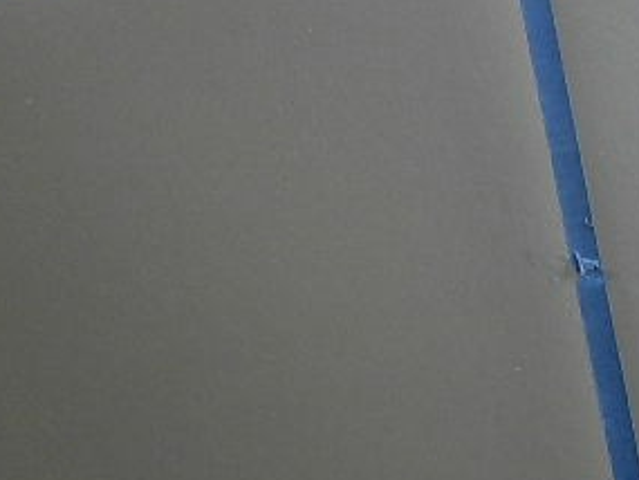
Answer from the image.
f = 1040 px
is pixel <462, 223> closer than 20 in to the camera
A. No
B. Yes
B

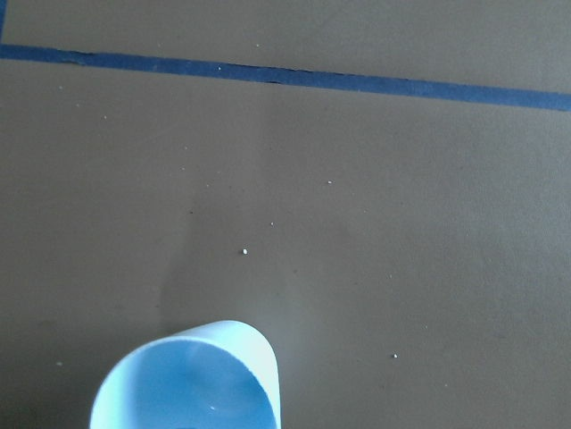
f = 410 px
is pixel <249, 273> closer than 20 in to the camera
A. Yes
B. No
A

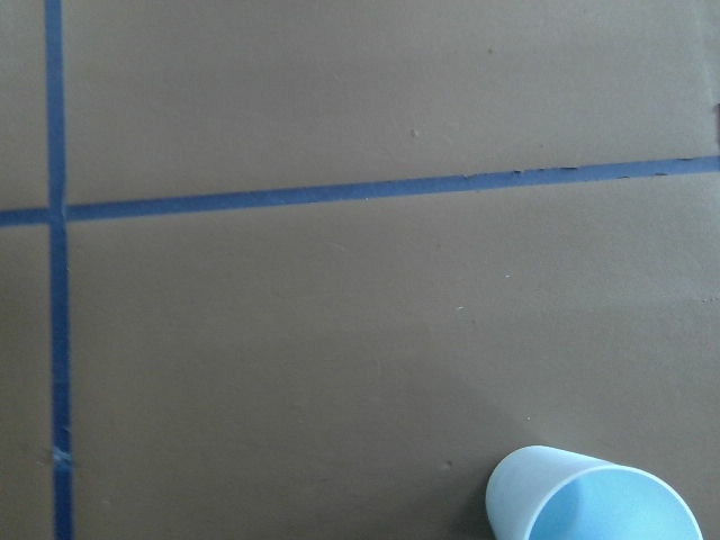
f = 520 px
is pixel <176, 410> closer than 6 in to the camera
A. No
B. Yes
A

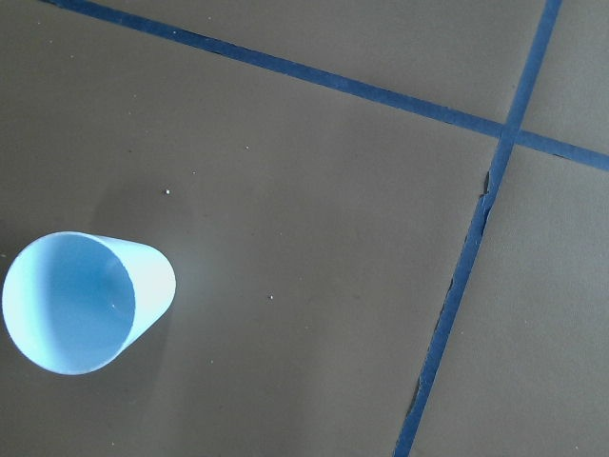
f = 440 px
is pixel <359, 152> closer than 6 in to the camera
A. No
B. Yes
A

